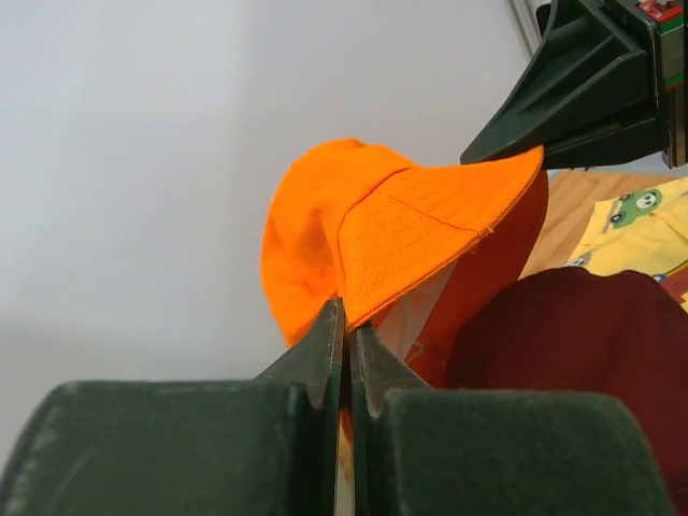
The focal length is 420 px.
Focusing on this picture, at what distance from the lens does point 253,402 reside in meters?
0.033

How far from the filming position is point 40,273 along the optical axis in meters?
0.524

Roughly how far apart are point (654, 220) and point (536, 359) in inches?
17.96

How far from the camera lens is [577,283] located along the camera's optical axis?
0.247 m

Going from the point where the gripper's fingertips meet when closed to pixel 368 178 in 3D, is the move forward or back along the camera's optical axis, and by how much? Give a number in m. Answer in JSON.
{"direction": "forward", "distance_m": 0.028}

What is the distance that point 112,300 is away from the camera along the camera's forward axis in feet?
1.857

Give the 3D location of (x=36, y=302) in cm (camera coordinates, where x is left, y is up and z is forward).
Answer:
(40.3, -5.2, 53.1)

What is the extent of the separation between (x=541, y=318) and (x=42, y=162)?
56.6cm

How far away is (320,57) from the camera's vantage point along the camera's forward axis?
59.6 cm

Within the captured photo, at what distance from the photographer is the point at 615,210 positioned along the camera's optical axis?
626 mm

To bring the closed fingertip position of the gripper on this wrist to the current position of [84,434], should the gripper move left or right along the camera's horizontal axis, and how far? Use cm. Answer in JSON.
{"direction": "left", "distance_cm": 1.9}

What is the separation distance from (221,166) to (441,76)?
1.245 feet

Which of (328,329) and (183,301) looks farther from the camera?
(183,301)

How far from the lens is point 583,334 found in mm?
217

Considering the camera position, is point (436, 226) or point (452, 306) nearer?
point (436, 226)

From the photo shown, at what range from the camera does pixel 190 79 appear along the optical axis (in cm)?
53.8

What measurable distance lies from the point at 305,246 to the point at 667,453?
0.176 m

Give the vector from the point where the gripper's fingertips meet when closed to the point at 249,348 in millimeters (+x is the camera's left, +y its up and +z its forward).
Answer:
(159, -119, 515)

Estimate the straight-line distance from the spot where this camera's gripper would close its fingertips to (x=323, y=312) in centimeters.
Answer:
1.8

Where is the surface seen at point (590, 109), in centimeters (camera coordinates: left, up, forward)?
(-10.3, 6.5, 17.8)

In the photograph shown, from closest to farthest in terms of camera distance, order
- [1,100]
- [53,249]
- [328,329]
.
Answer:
[328,329] < [1,100] < [53,249]

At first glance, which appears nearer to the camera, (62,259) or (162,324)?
(62,259)

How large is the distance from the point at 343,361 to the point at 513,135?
0.483 ft

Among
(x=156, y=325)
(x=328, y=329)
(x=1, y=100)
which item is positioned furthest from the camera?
(x=156, y=325)

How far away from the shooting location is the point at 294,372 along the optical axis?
86 mm

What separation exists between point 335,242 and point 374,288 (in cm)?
3.5

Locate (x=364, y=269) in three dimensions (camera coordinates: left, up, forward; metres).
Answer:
(-0.005, -0.002, 0.136)
